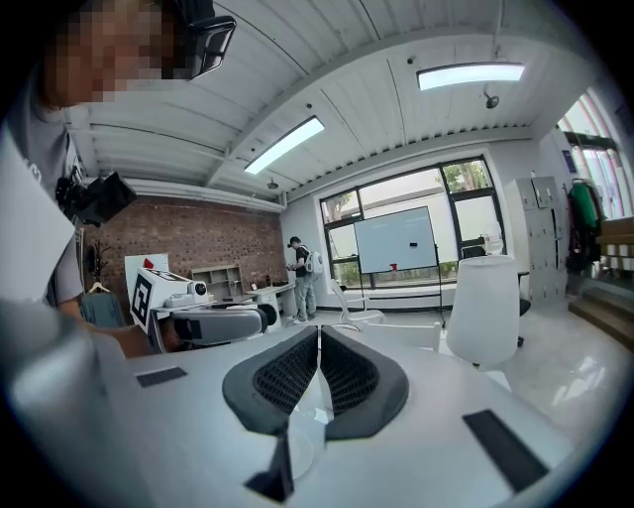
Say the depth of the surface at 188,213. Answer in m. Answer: That's 2.07 m.
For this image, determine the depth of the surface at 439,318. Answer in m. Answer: Around 1.92 m.
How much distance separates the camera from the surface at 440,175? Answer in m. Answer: Close to 2.15 m.
